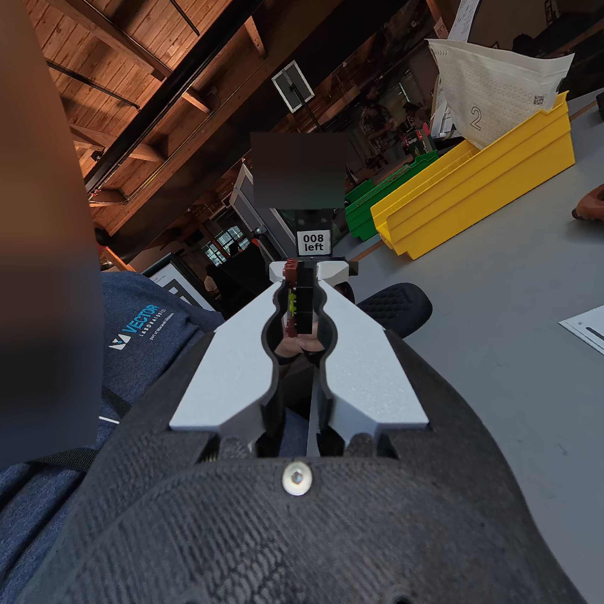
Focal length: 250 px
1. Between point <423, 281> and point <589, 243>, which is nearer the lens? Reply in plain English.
point <589, 243>
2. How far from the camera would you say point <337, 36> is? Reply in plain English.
I'd estimate 399.1 centimetres.
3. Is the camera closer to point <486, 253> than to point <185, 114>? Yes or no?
Yes
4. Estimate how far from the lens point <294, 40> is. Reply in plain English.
Depth: 402.1 centimetres.
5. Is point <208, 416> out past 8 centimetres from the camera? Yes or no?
No
